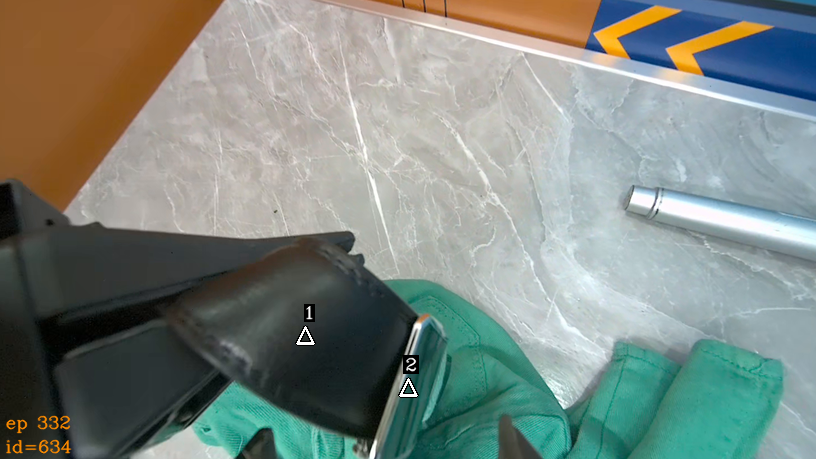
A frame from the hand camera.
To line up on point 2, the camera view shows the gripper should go up.
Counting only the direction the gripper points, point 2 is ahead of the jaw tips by 0.3 inches.
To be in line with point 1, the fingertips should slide 0.8 inches left.
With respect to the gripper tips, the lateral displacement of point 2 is 0.2 inches right.
